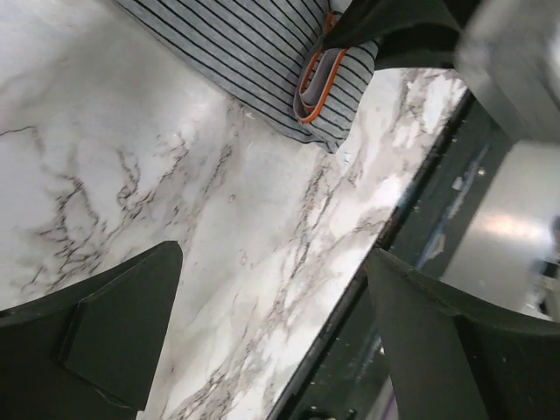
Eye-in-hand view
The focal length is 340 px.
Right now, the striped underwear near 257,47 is 12.1 cm from the gripper tips.
